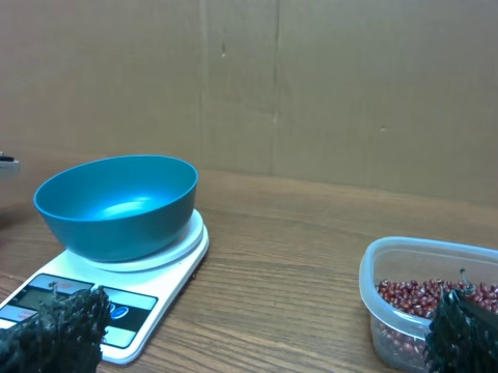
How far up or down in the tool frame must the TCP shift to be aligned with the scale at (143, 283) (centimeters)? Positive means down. 16.0
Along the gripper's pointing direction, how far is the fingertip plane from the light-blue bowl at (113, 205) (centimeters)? 31.0
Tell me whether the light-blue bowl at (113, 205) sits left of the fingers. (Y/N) Y
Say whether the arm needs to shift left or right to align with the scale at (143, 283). left
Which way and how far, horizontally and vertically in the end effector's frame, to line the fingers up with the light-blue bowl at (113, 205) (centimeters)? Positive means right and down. -20.9, 13.3
